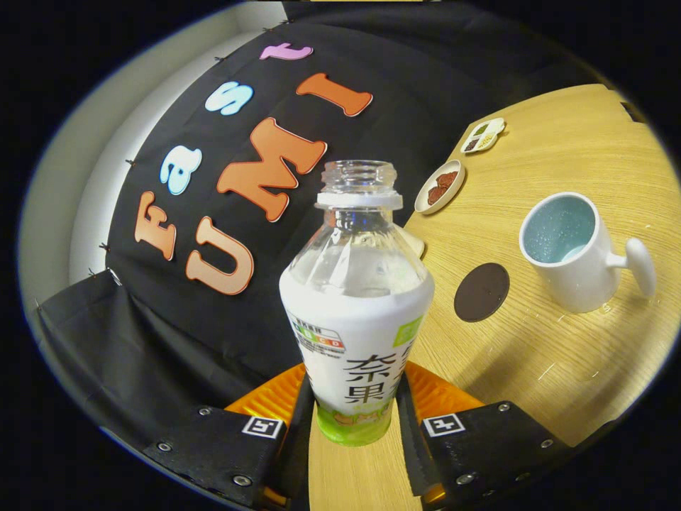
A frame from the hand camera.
Please tell me the depth of the dark round coaster seen at column 481, row 292 as seen from the camera. I need it in inches. Roughly is fine.
Answer:
About 10 inches
Please tell me the depth of the small oval dish seen at column 440, row 186 as seen from the camera. I need it in inches. Roughly is fine.
Answer:
About 23 inches
Please tell me the depth of the spot at column 209, row 285 as seen from the camera. I need it in inches. Roughly is fine.
Answer:
About 31 inches
Please tell me the depth of the black cloth wall seen at column 179, row 333 as seen from the camera. I need it in inches. Roughly is fine.
Answer:
About 30 inches
Please tell me the depth of the small divided dish seen at column 484, row 134 as seen from the camera. I need it in inches. Roughly is fine.
Answer:
About 18 inches
Please tell me the depth of the spot at column 464, row 126 as seen from the camera. I need it in inches. Roughly is fine.
Answer:
About 26 inches
How much further away from here is the spot at column 432, row 162 than the spot at column 439, row 257? I need it in inches. Roughly is fine.
Answer:
About 11 inches
